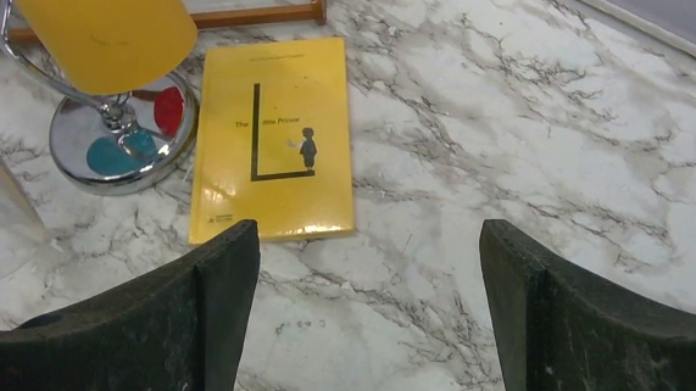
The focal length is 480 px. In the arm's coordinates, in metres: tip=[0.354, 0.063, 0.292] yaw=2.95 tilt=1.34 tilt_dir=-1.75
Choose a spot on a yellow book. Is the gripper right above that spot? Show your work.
Yellow book: at (272, 160)
Spot straight below the gripper: (389, 337)
Offset right in the image ≈ -0.108 m
Offset up in the image ≈ 0.159 m
Image right, in the arm's axes = (cos(yaw), sin(yaw)) = (cos(2.95), sin(2.95)) = (-0.982, 0.190)
Image up, in the arm's axes = (-sin(yaw), cos(yaw)) = (-0.190, -0.982)
Move = offset right × image right + offset up × image up = -0.108 × (-0.982, 0.190) + 0.159 × (-0.190, -0.982) = (0.076, -0.177) m
New position = tip + move = (0.354, 0.063) + (0.076, -0.177) = (0.430, -0.114) m
Length of the move = √(0.076² + (-0.177)²) = 0.193 m
Lined up (within 0.02 m)? 0.193 ≥ 0.02, so no
